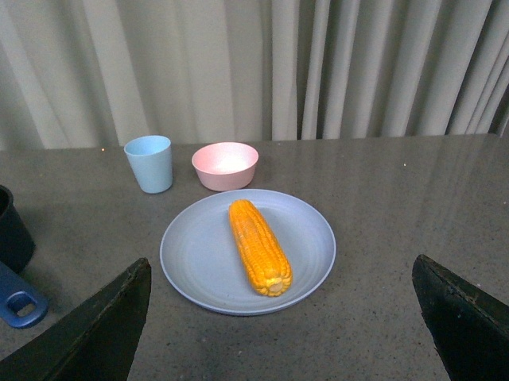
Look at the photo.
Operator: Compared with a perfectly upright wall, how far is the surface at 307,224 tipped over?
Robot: About 54°.
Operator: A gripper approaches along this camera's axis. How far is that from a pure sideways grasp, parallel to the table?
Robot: About 33°.
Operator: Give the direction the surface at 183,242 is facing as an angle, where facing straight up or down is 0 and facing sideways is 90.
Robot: About 29°.
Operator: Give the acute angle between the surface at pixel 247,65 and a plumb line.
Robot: About 3°.
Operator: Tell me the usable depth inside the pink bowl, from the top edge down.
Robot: About 4.0 centimeters.
